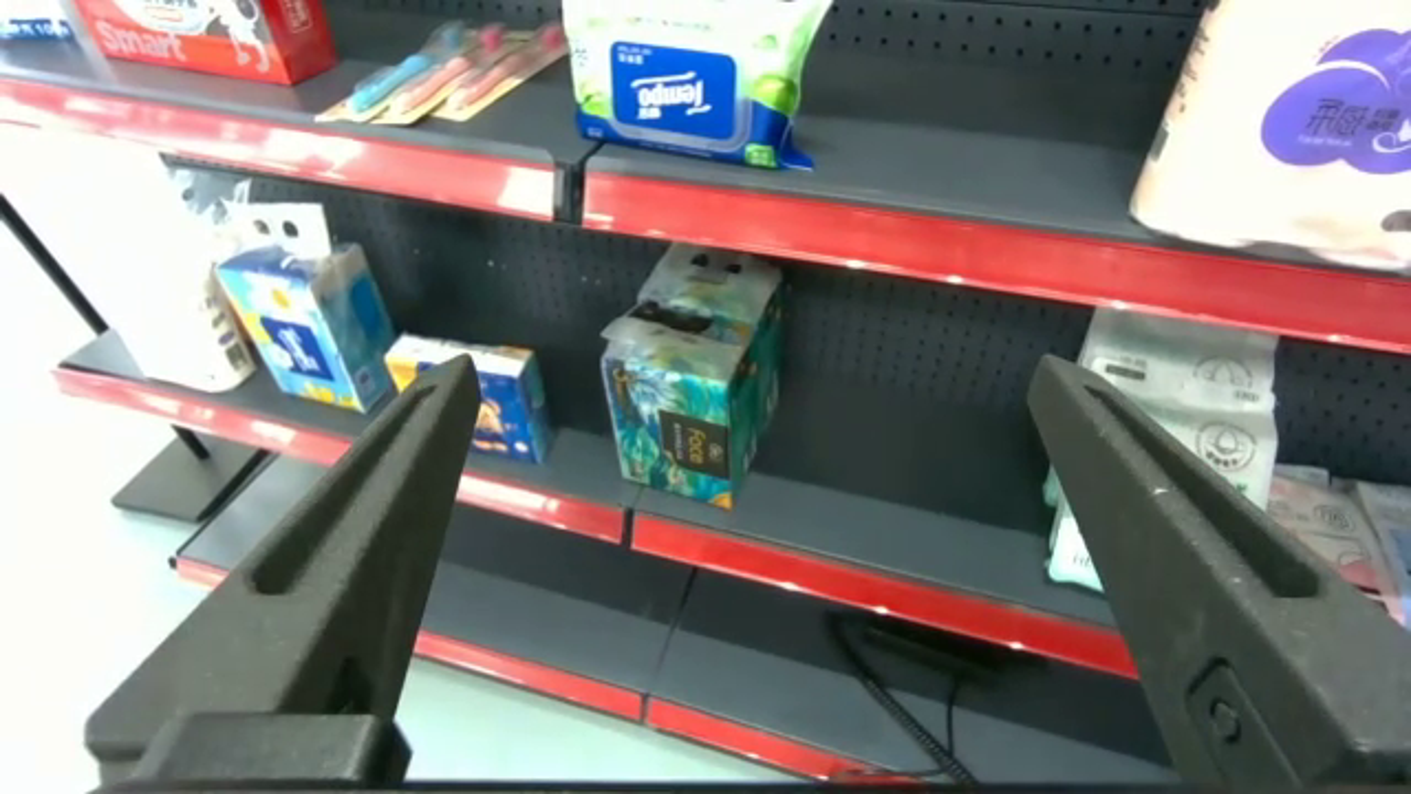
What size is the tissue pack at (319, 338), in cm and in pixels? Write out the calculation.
True size ~ 17.7 cm
Opposite edges: (286, 252), (346, 406)
Size in the image = sqrt((346 - 286)**2 + (406 - 252)**2) = 165 px
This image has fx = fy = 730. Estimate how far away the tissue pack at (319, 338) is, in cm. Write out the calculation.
Depth = focal length * true size / size in the image = 730 * 17.7 / 165 = 78.3 cm
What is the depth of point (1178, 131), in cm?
41.1
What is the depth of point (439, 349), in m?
0.735
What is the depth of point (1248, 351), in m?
0.708
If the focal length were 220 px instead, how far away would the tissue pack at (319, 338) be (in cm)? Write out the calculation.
Depth = focal length * true size / size in the image = 220 * 17.7 / 165 = 23.6 cm
